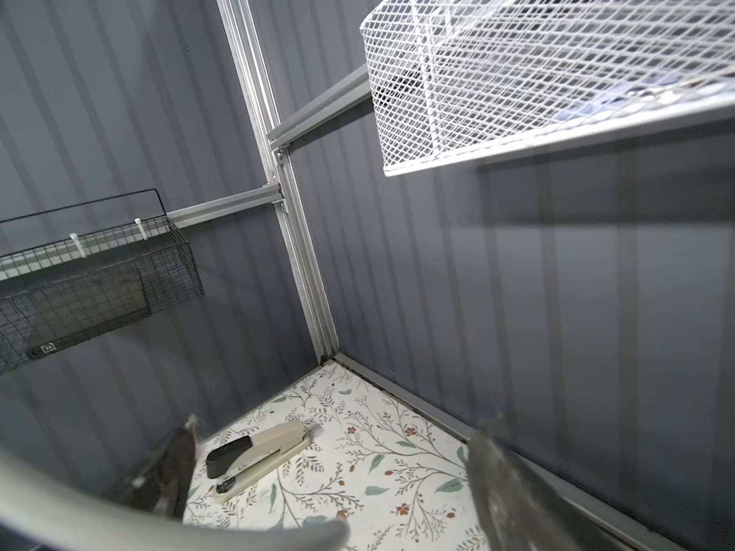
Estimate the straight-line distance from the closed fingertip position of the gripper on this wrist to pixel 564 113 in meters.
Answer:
0.177

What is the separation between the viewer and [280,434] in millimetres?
464

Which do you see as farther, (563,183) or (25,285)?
(25,285)

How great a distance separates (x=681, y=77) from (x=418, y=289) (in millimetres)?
352

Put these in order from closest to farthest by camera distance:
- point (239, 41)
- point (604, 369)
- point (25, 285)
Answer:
point (604, 369)
point (25, 285)
point (239, 41)

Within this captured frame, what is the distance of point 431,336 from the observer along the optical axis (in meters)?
0.483

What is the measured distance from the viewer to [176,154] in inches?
20.66

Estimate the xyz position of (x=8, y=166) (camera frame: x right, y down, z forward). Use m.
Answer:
(-0.522, -0.148, 0.389)

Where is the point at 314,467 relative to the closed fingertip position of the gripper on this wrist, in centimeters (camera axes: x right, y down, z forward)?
(-6.8, 20.9, 34.9)

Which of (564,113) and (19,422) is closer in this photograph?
(564,113)

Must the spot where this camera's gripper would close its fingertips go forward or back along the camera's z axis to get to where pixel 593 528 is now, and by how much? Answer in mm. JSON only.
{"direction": "back", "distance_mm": 24}

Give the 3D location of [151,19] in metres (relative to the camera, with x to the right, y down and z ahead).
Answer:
(-0.370, -0.410, 0.483)

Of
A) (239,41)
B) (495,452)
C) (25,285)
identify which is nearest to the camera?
(495,452)

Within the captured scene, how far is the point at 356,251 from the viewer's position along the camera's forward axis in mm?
560

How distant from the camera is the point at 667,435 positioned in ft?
0.962

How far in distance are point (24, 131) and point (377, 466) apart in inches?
26.77

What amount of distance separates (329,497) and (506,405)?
9.95 inches

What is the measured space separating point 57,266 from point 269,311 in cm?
36.3

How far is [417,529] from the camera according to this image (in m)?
0.348

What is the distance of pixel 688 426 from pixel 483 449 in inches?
11.53

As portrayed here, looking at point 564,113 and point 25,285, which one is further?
point 25,285

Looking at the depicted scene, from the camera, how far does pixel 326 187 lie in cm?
56.3

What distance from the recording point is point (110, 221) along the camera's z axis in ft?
1.545

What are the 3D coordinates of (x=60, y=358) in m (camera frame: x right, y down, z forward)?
(-0.496, 0.125, 0.448)

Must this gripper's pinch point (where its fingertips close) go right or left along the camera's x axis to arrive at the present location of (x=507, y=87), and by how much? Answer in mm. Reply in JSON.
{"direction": "right", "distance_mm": 83}

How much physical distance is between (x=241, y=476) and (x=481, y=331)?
38.9cm

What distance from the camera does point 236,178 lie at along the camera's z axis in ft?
1.957
